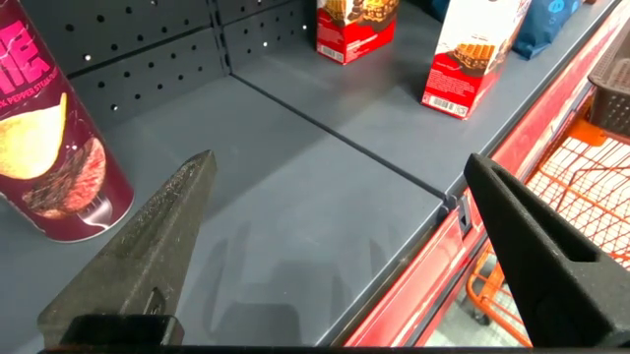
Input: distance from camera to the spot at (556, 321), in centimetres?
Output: 7.8 centimetres.
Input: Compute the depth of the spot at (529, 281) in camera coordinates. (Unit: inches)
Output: 3.5 inches.
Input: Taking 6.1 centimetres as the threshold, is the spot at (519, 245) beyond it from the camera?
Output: Yes.
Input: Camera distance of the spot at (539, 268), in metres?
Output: 0.084 metres.
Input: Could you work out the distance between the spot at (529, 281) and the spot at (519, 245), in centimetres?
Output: 1.0 centimetres.
